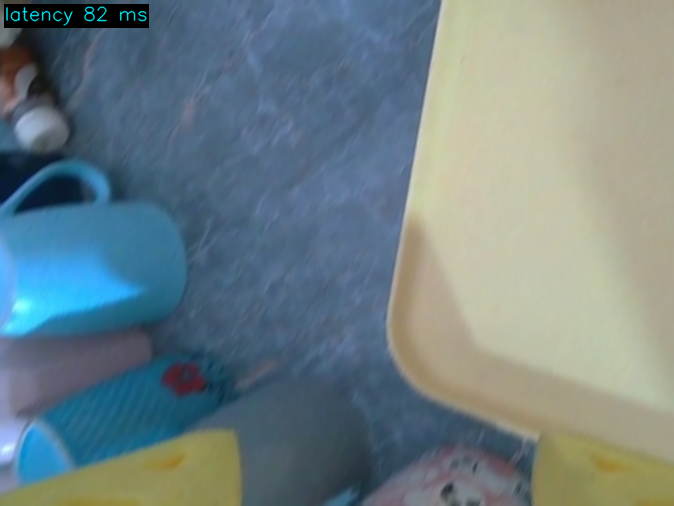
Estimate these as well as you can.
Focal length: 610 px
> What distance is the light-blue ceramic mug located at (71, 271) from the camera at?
approx. 0.345 metres
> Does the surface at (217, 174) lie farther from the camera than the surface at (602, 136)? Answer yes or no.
yes
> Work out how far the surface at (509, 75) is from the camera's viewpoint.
approx. 0.264 metres
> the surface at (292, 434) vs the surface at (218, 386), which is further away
the surface at (218, 386)
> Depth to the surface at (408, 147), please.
approx. 0.301 metres
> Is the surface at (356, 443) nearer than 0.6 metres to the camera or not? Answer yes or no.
yes
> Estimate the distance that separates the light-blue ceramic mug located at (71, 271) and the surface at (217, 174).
approx. 0.099 metres
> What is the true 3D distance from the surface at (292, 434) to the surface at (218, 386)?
approx. 0.091 metres
